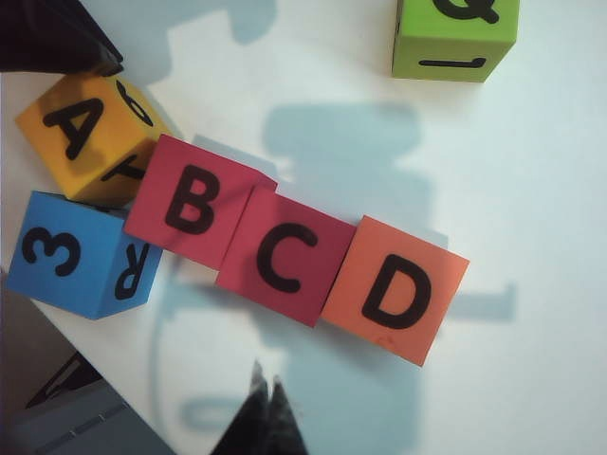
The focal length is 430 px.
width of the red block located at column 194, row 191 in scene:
49 mm
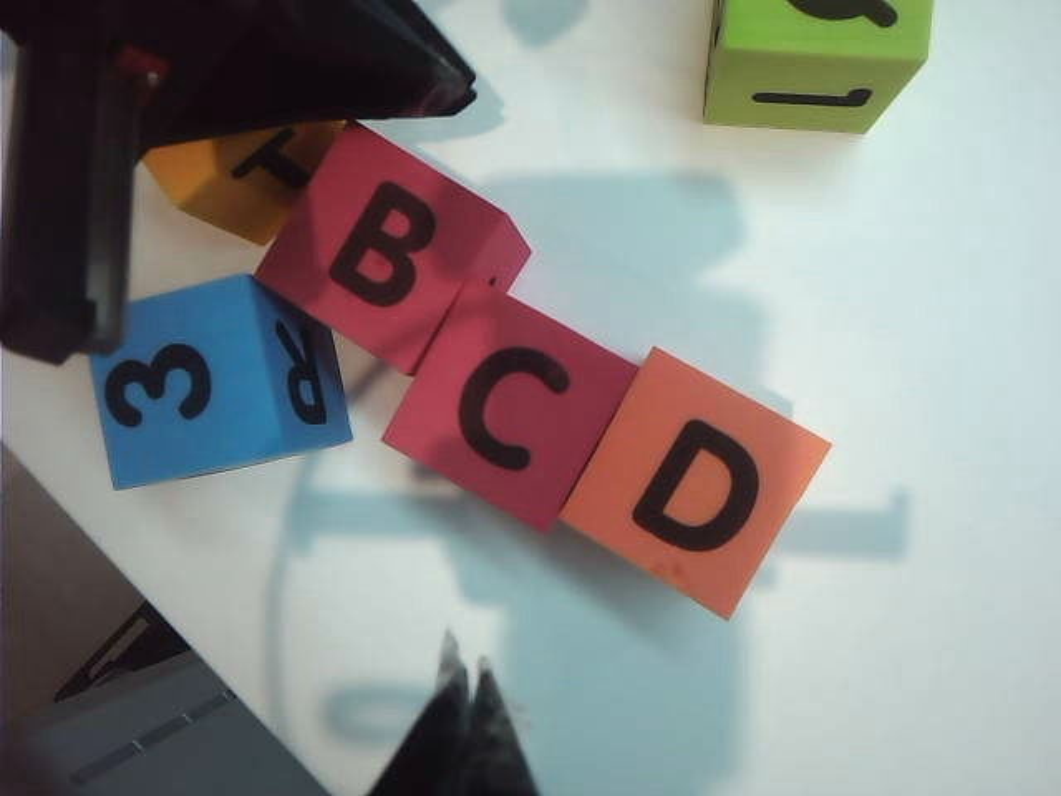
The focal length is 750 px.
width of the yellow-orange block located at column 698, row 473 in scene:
48 mm
